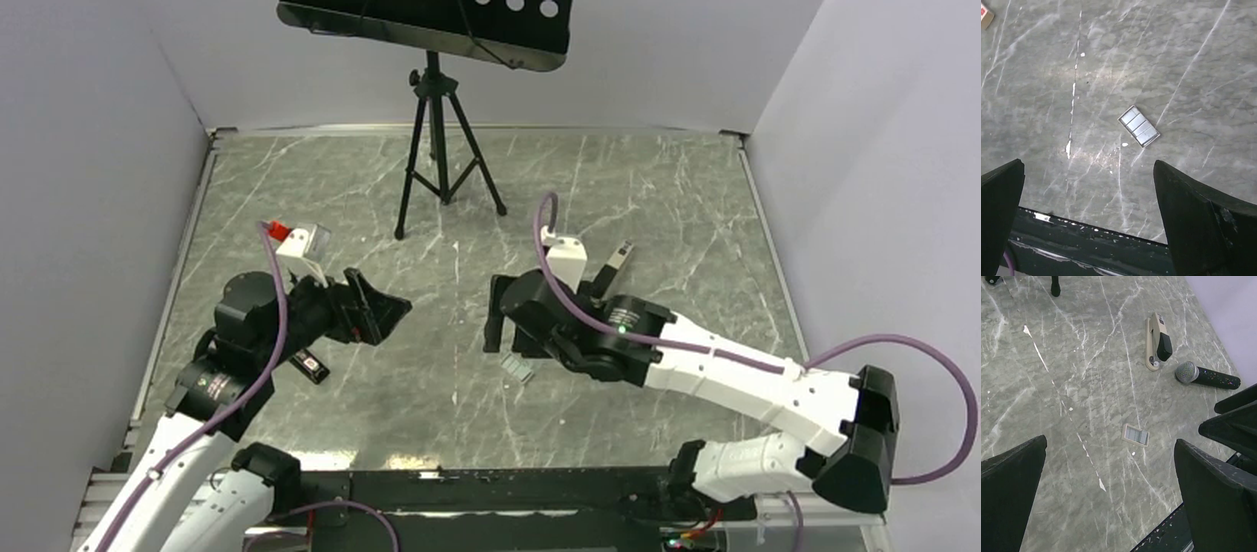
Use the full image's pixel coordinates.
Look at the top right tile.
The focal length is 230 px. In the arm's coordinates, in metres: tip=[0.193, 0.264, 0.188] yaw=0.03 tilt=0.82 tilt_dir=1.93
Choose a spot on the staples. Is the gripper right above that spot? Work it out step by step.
Staples: pixel (1139, 127)
Going straight down, the gripper lands at: (1134, 137)
Offset right in the image ≈ 0.006 m
Offset up in the image ≈ 0.013 m
Image right, in the arm's axes = (cos(yaw), sin(yaw)) = (cos(0.03), sin(0.03)) = (1.000, 0.030)
Image up, in the arm's axes = (-sin(yaw), cos(yaw)) = (-0.030, 1.000)
Move = offset right × image right + offset up × image up = 0.006 × (1.000, 0.030) + 0.013 × (-0.030, 1.000) = (0.006, 0.013) m
New position = tip + move = (0.193, 0.264) + (0.006, 0.013) = (0.199, 0.277) m
Distance to move = √(0.006² + 0.013²) = 0.014 m
Lined up (within 0.02 m)? 0.014 < 0.02, so yes
